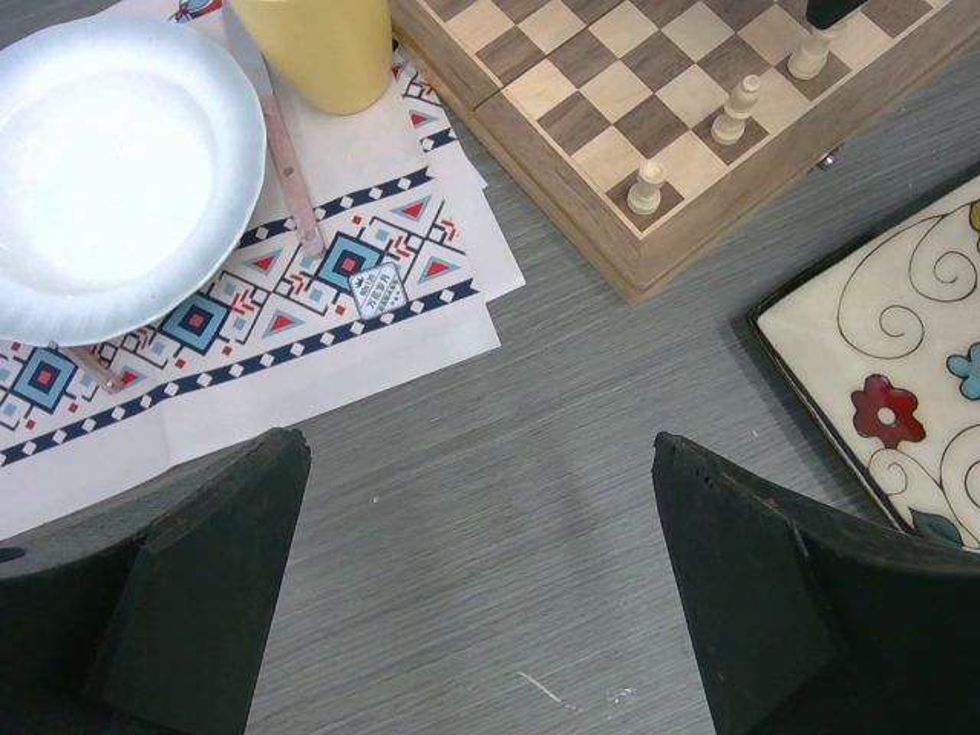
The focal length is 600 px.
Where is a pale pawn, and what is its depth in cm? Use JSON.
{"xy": [729, 123], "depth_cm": 31.6}
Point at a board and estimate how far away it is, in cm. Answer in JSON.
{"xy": [579, 91], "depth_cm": 33.9}
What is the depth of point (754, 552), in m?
0.095
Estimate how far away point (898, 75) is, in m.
0.327
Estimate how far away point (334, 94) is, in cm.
35.1
